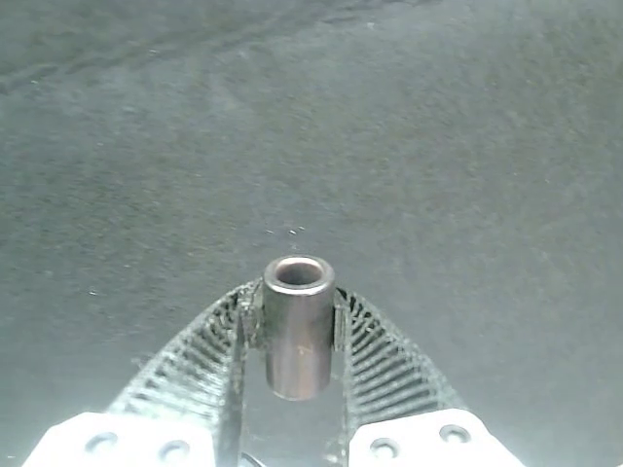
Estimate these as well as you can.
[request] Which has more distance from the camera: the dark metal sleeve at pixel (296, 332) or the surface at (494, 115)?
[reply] The surface at (494, 115) lies farther out.
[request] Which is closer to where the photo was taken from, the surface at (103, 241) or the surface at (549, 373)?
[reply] That's the surface at (103, 241).
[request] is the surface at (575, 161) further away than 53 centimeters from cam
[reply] nope
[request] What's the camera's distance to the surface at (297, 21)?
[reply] 24.5 centimeters from the camera.
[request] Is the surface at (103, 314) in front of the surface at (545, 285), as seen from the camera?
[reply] yep
